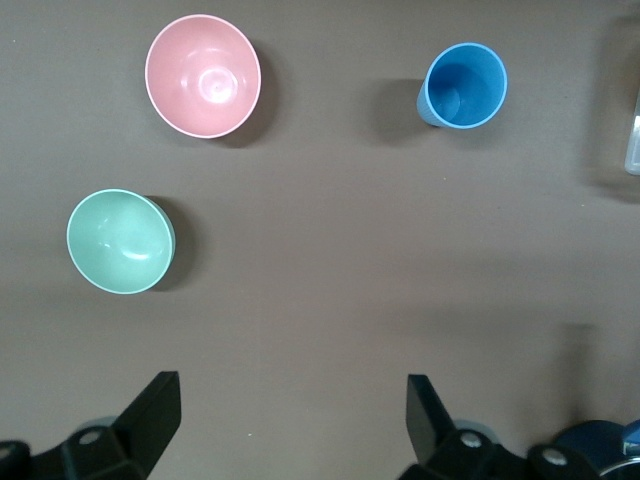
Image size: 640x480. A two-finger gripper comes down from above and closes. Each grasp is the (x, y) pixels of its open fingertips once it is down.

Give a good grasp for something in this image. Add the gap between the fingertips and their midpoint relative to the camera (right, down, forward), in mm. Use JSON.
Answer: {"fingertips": [[106, 183], [125, 227]], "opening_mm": 63, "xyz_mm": [-273, -47, 508]}

